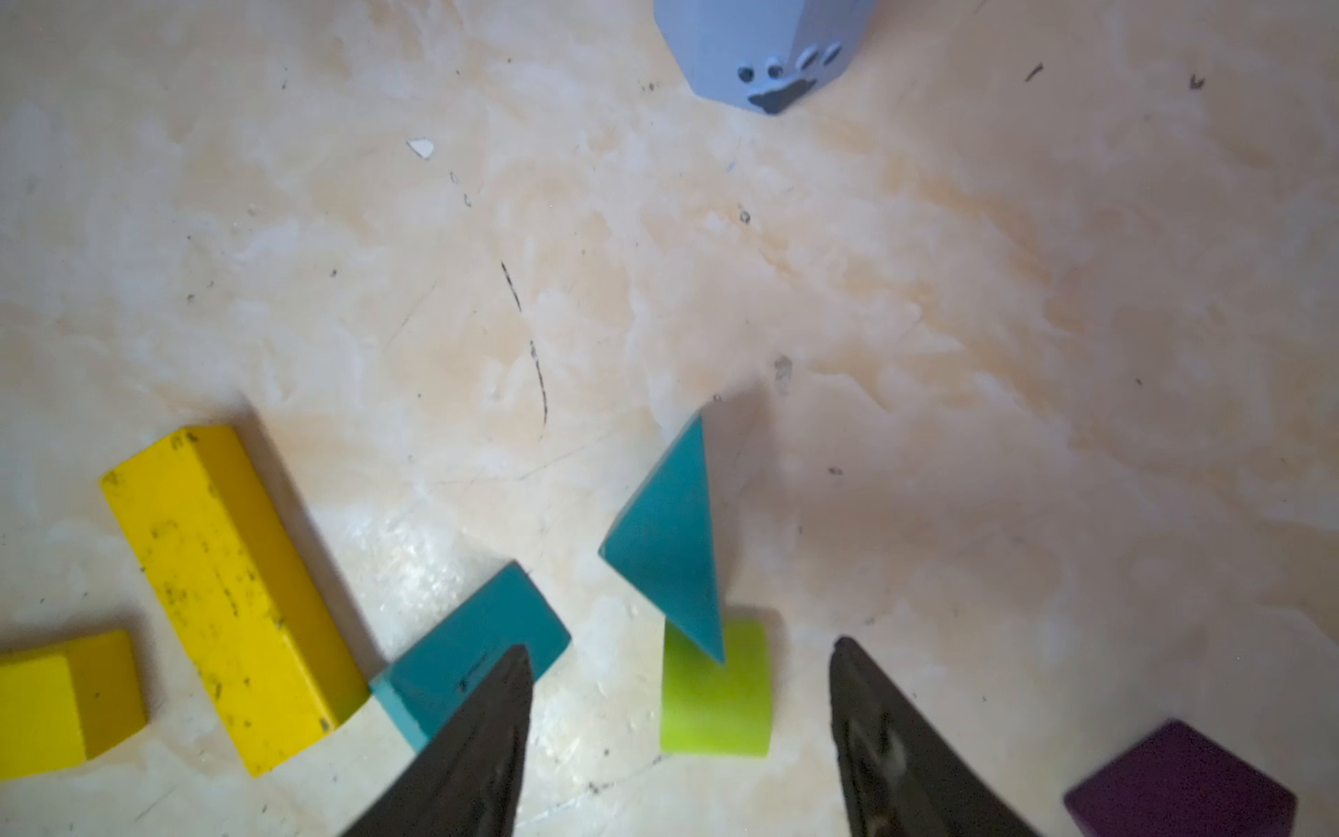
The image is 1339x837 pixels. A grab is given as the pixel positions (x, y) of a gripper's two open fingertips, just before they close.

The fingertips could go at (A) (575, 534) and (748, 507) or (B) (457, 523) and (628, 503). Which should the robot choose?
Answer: A

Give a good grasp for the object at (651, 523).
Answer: [[574, 536], [747, 518]]

